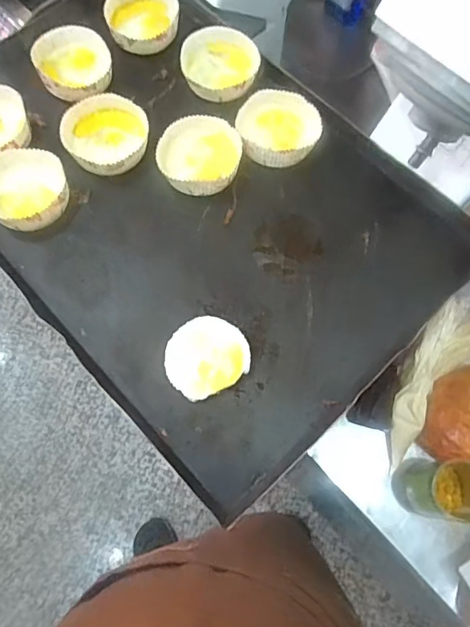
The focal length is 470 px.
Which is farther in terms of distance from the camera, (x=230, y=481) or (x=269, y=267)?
(x=269, y=267)

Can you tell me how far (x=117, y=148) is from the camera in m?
0.548

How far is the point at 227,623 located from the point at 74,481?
1.229 m

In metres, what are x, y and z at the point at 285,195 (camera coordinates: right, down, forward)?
(0.057, -0.134, 0.536)

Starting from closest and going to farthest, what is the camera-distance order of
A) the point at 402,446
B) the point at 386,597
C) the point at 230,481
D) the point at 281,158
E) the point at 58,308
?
the point at 230,481, the point at 58,308, the point at 281,158, the point at 402,446, the point at 386,597

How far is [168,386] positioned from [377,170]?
1.113 feet

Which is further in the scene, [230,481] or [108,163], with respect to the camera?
[108,163]

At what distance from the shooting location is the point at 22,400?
1.495m

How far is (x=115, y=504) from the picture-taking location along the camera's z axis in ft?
4.571

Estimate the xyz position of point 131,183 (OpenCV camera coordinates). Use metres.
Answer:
(-0.118, -0.150, 0.543)

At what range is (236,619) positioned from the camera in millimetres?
323

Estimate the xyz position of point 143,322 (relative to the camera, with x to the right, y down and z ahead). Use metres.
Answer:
(-0.094, 0.009, 0.484)

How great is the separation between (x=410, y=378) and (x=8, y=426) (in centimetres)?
126.3

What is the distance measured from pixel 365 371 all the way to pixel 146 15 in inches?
20.85

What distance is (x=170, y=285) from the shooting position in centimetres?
49.9

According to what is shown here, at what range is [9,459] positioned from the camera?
4.696 ft

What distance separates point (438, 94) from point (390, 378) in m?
0.405

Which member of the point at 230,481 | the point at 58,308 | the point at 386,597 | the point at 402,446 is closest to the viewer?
the point at 230,481

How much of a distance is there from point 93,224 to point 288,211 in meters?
0.218

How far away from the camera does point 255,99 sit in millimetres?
549

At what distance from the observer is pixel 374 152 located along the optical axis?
552mm

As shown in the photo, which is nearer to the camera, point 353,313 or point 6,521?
point 353,313

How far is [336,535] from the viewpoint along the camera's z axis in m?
1.384
